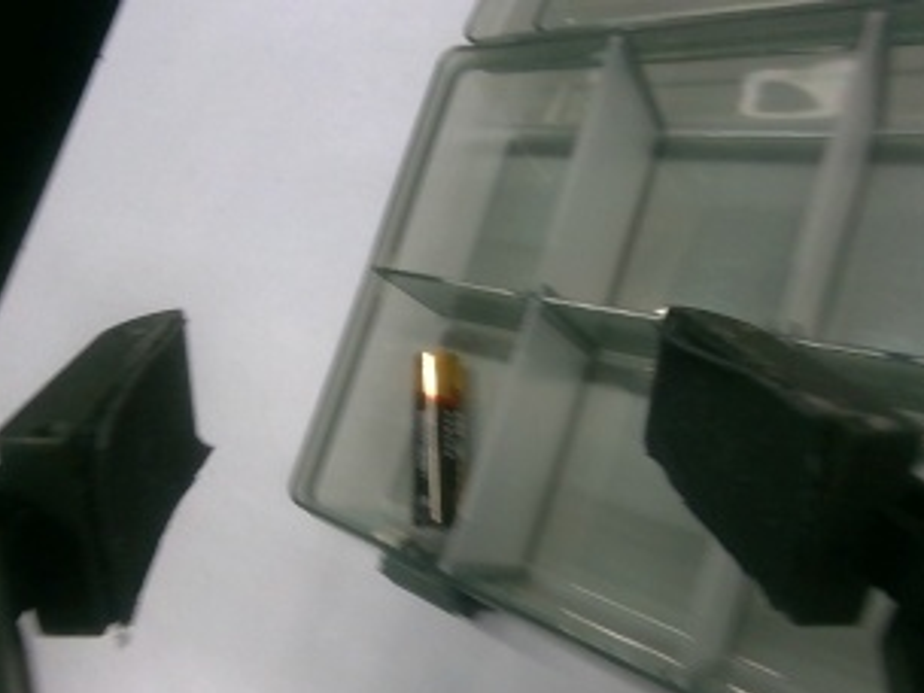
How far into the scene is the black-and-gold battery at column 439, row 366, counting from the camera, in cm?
~19.0 cm

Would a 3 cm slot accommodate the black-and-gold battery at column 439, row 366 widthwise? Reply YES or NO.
YES

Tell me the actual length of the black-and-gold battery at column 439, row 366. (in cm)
~4.9 cm

